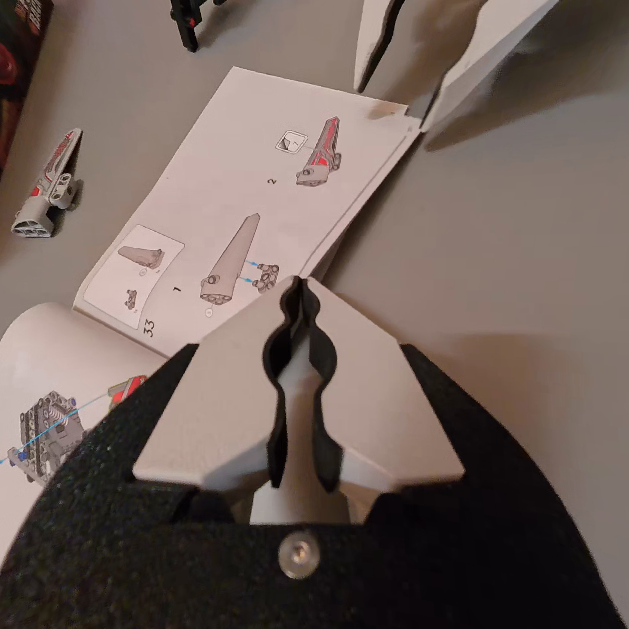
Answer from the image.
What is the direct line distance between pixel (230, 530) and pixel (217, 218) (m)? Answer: 0.181 m.
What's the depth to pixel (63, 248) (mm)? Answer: 212 mm.
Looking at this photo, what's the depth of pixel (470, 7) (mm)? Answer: 231 mm.
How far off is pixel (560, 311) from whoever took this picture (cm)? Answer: 16.7 cm.
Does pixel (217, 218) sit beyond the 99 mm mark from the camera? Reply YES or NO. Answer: YES.
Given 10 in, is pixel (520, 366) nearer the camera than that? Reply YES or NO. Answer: YES.
